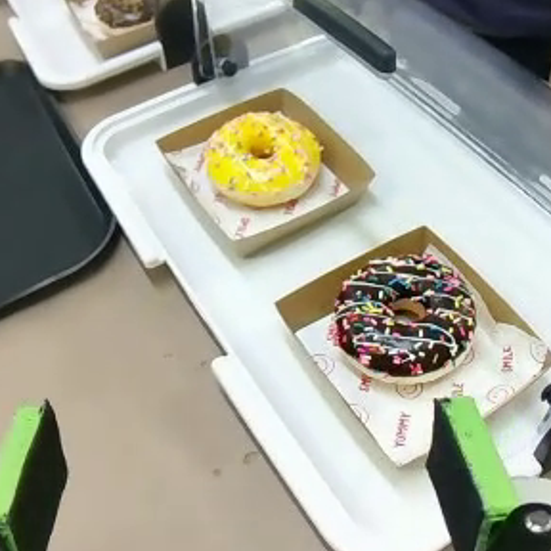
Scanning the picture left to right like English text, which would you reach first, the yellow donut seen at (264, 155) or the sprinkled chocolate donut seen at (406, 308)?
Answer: The yellow donut
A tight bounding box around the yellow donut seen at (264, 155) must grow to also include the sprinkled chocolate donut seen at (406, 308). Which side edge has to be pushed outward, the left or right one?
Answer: Right
